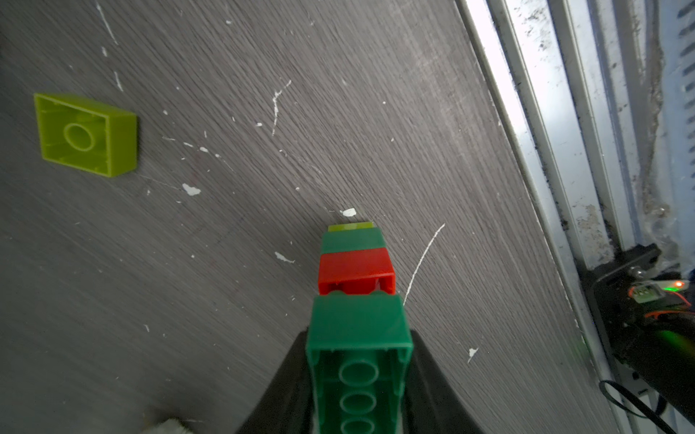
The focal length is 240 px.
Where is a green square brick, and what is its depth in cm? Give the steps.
Location: (370, 382)
Edges: (308, 362), (409, 362)
Span in the image = 409 − 308 = 101 px
Physical span ≈ 2.9 cm
Distance from the camera = focal length × physical span / span in the image = 240 × 2.9 / 101 = 6.9 cm
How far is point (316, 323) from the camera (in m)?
0.07
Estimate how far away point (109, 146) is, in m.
0.13
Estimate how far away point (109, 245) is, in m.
0.17
